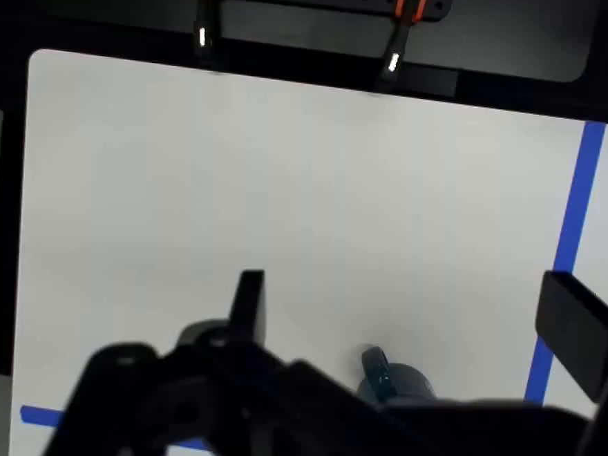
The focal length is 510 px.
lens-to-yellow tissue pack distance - No yellow tissue pack in view
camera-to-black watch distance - Not found
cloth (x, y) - Not in this picture
cup (x, y) - column 408, row 382
